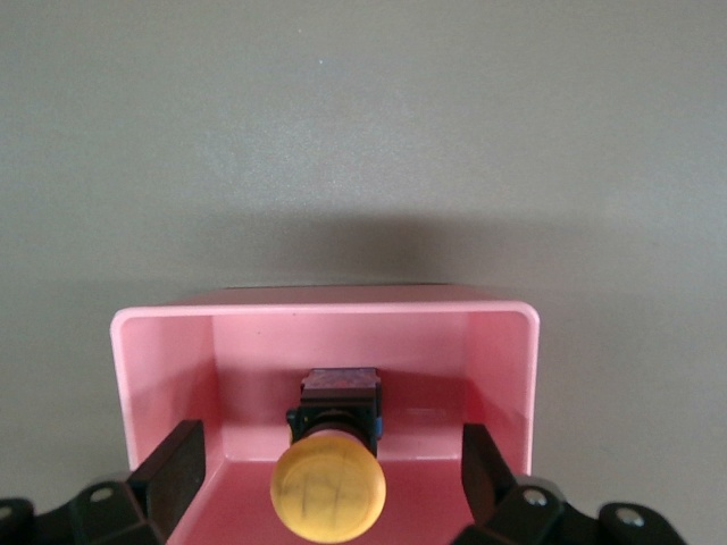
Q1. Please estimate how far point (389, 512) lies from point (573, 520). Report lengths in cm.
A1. Roughly 11.3 cm in a straight line.

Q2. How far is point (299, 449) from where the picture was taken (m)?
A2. Looks like 0.143 m.

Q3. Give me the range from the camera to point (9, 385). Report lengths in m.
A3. The depth is 0.222 m.

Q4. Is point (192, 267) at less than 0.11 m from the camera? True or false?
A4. false

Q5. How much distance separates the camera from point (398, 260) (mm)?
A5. I'd say 212 mm.

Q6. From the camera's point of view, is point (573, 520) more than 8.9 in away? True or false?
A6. false

